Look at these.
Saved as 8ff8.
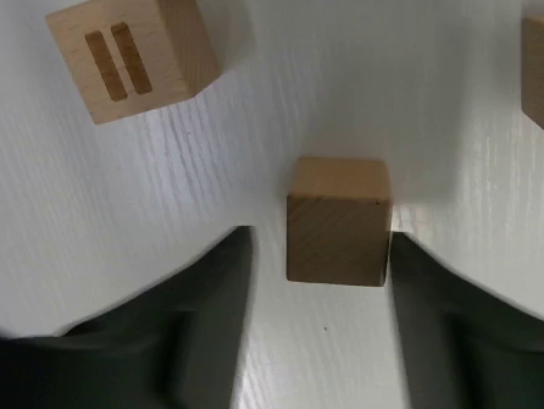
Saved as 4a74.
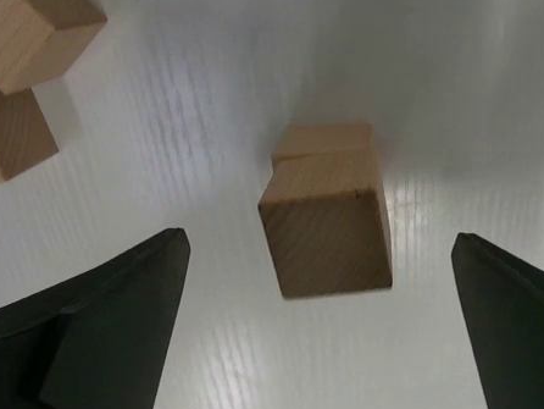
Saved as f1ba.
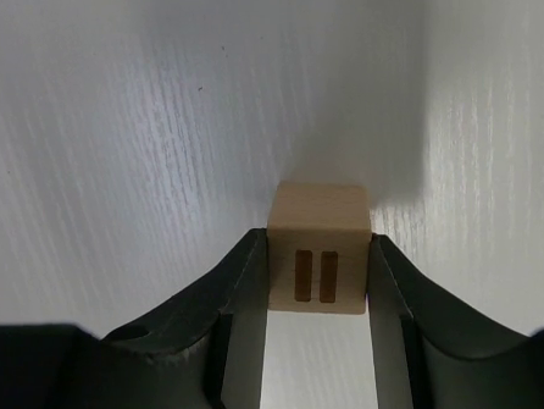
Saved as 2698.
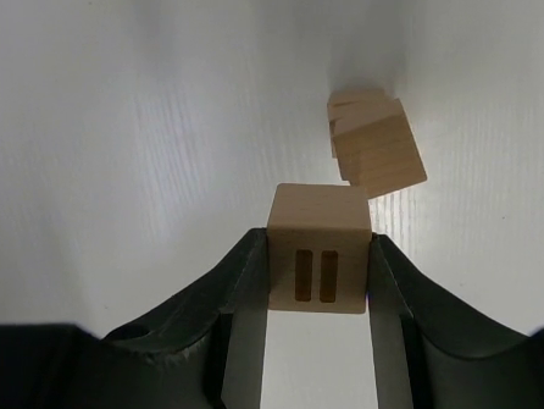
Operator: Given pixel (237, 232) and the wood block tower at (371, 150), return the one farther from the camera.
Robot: Pixel (237, 232), it's more distant.
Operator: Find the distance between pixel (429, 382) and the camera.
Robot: Roughly 6.3 cm from the viewpoint.
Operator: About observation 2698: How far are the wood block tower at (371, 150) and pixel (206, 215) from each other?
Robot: Roughly 15.2 cm.
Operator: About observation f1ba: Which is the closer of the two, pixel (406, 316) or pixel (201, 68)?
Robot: The closer one is pixel (406, 316).
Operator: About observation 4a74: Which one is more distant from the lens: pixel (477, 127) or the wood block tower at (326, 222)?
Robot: Pixel (477, 127) is the farther one.
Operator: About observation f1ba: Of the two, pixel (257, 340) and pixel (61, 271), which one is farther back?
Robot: pixel (61, 271)
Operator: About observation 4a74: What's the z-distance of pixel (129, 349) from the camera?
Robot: I'd say 11.4 cm.
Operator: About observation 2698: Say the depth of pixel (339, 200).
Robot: I'd estimate 14.9 cm.
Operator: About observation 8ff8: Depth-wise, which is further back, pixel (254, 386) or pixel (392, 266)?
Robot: Pixel (254, 386).
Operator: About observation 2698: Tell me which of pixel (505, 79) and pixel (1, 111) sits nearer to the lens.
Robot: Pixel (505, 79).
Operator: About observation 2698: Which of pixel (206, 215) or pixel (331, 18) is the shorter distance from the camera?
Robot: Looks like pixel (331, 18).
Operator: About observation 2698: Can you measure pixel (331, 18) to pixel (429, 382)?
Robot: Straight line: 22.2 cm.
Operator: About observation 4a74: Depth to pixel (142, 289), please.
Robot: 12.0 cm or so.
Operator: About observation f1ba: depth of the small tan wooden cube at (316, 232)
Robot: The camera is 13.6 cm from the small tan wooden cube at (316, 232).
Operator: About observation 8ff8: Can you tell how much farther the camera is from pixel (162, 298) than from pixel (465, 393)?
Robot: Pixel (162, 298) is farther by 2.7 cm.
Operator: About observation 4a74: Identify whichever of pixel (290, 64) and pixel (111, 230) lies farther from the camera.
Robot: Pixel (111, 230), it's more distant.
